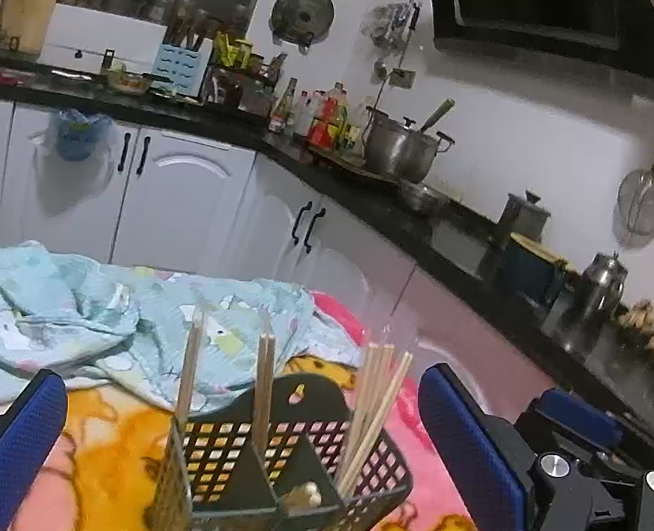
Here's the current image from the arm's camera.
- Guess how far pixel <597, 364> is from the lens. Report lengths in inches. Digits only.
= 21.2
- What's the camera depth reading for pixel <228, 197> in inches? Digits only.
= 57.1
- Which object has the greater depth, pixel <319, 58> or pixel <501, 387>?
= pixel <319, 58>
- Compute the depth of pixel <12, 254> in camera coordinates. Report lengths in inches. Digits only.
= 17.0
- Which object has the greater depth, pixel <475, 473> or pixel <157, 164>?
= pixel <157, 164>
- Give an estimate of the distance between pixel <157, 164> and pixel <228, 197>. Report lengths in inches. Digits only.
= 11.0
